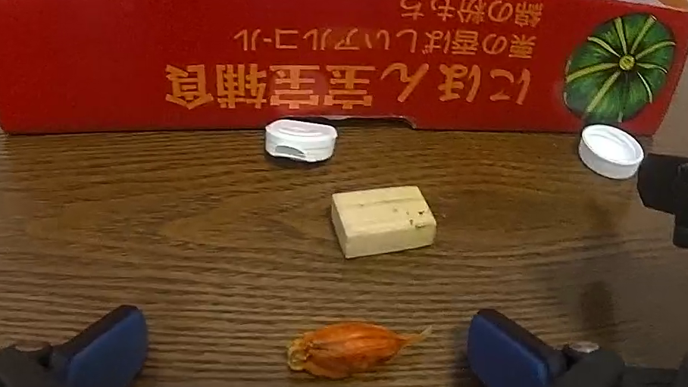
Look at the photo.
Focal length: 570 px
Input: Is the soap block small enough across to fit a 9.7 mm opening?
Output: no
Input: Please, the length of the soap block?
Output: 33 mm
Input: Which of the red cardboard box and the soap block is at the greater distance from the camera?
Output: the red cardboard box
